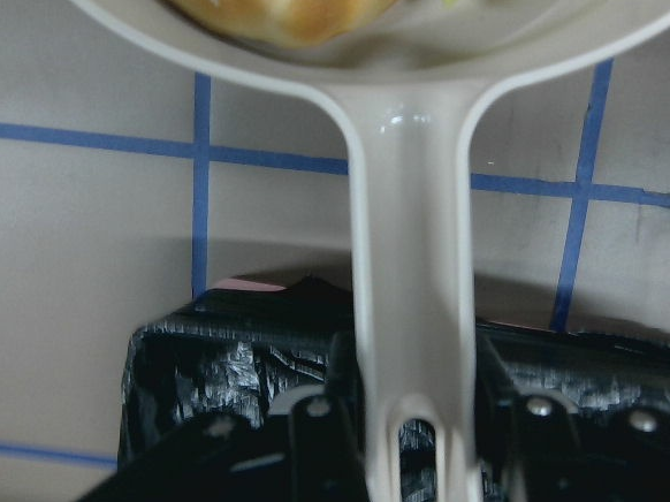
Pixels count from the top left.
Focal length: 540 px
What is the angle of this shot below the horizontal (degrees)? ~73°
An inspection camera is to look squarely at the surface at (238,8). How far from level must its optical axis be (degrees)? ~61°
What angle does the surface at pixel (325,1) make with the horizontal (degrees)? ~26°
